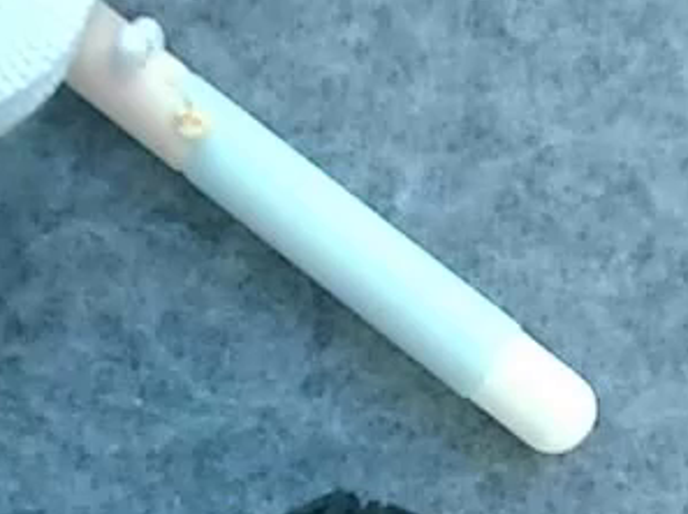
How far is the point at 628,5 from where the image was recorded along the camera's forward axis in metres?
0.145

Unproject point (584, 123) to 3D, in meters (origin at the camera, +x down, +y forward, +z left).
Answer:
(-0.018, 0.141, -0.033)

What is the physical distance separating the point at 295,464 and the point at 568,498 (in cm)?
3.6

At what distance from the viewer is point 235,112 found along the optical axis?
14.1 cm

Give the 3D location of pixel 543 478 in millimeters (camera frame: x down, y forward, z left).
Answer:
(29, 133, -26)

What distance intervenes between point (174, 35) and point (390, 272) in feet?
0.153

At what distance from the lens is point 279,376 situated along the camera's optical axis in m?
0.139

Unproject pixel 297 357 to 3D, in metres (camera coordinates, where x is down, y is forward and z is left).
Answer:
(0.013, 0.139, 0.006)

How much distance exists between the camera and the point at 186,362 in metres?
0.140

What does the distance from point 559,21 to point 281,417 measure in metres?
0.066

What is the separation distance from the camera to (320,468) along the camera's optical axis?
13.6 centimetres

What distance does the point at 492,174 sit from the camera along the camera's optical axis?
0.140m

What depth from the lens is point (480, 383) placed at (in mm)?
130

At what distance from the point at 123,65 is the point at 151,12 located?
0.042 ft

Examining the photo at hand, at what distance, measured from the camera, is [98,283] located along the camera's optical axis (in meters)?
0.144

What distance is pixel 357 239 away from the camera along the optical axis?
0.134 metres

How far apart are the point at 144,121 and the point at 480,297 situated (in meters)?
0.050

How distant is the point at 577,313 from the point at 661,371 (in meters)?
0.013
